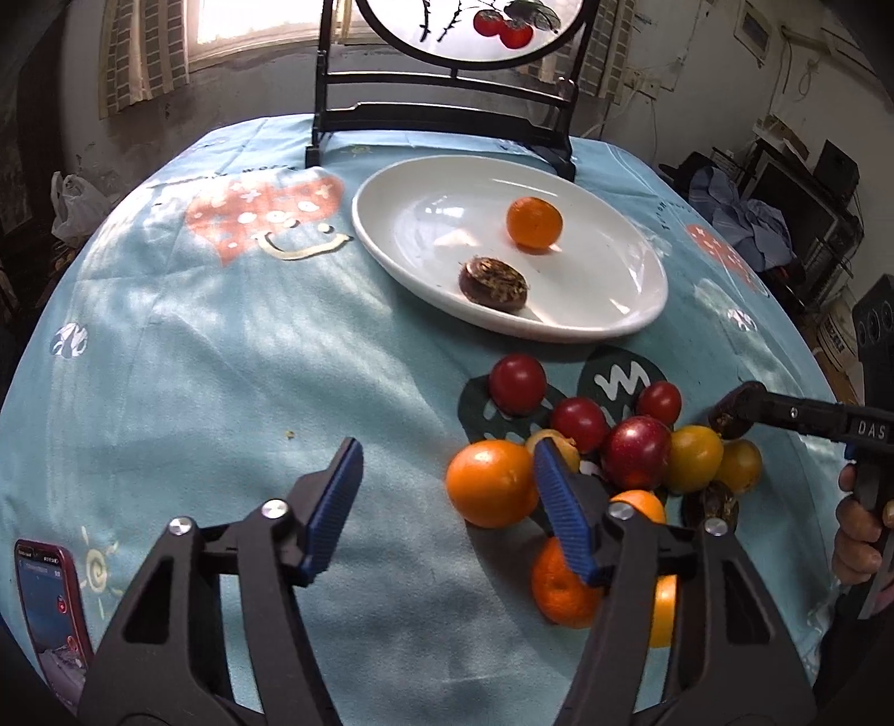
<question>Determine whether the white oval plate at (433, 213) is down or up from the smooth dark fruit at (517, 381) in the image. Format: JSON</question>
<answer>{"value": "up"}</answer>
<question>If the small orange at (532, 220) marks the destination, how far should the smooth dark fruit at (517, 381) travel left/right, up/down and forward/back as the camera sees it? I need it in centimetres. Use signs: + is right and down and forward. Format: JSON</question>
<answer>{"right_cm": 3.1, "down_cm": -11.6, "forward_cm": 7.9}</answer>
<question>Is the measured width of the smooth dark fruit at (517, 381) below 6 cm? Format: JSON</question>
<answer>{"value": true}</answer>
